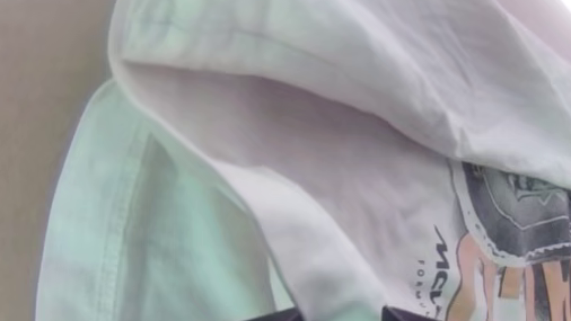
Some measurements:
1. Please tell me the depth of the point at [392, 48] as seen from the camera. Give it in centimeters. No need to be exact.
Roughly 15 centimeters.
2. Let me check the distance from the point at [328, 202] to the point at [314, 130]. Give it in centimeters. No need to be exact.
Roughly 3 centimeters.
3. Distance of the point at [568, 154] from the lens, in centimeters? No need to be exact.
Roughly 26 centimeters.
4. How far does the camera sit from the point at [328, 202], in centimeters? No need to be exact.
Roughly 16 centimeters.
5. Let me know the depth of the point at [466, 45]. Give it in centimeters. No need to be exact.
Roughly 21 centimeters.
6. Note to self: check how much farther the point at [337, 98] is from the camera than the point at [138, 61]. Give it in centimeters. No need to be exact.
Roughly 4 centimeters.
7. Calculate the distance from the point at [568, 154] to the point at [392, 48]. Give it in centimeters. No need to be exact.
Roughly 22 centimeters.
